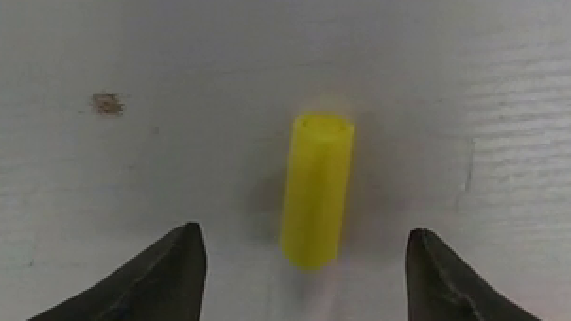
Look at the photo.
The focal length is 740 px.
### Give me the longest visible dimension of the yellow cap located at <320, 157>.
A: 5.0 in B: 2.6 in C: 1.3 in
C

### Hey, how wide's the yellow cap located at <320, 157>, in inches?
0.5 in

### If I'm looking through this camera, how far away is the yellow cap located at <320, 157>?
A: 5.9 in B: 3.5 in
A

